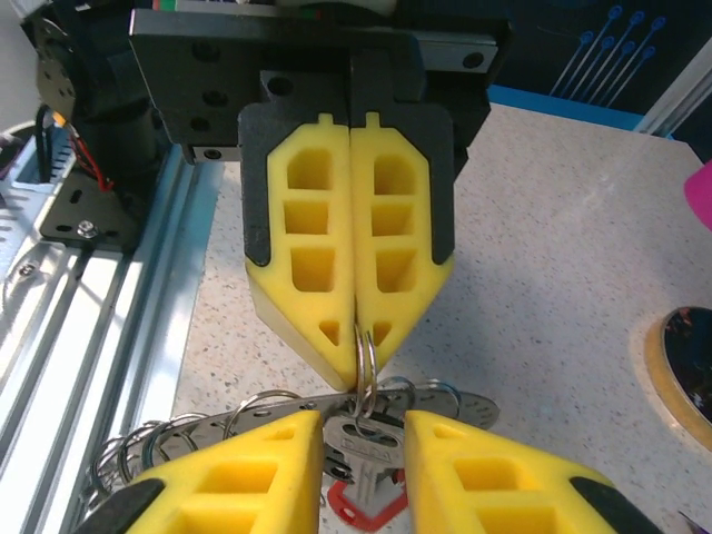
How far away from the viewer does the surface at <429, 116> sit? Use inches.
4.4
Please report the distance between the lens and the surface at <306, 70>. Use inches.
4.4
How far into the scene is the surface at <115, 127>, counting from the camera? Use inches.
12.8
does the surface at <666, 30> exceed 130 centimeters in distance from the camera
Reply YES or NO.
NO
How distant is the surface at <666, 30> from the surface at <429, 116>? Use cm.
75.4
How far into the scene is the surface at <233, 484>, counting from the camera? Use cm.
7.3
